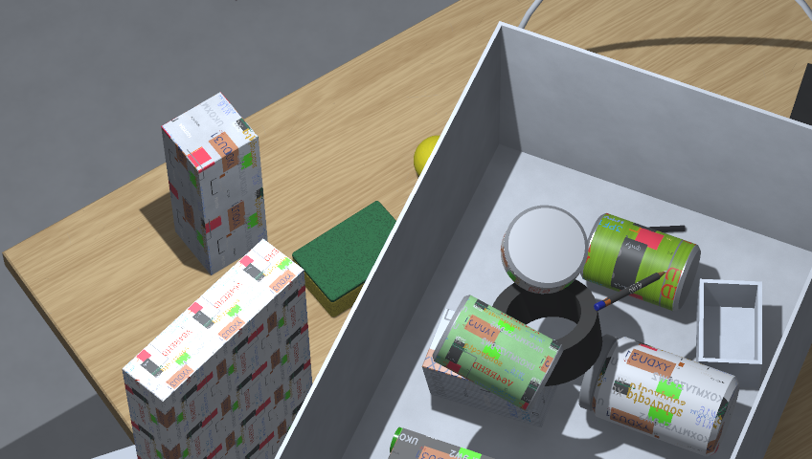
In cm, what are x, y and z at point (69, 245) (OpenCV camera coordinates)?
(-35.9, 1.7, 341.7)

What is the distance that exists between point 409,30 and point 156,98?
0.948 meters

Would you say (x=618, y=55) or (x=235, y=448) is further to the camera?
(x=618, y=55)

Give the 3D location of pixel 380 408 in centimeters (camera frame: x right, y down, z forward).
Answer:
(-2.6, 18.5, 329.9)

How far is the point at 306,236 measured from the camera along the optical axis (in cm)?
341.9

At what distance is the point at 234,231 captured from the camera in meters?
3.356

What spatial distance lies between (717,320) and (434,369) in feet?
1.052

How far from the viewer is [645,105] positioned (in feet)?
10.840

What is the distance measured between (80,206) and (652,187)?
1.166 m

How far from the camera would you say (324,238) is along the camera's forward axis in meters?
3.373

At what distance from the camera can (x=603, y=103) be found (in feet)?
10.934

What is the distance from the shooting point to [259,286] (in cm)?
301.6

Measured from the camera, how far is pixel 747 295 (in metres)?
3.336

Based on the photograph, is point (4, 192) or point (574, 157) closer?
point (574, 157)

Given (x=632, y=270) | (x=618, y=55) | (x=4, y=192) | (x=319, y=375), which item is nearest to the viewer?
(x=319, y=375)

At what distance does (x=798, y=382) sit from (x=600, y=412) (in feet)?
0.729

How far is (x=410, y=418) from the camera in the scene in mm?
3292
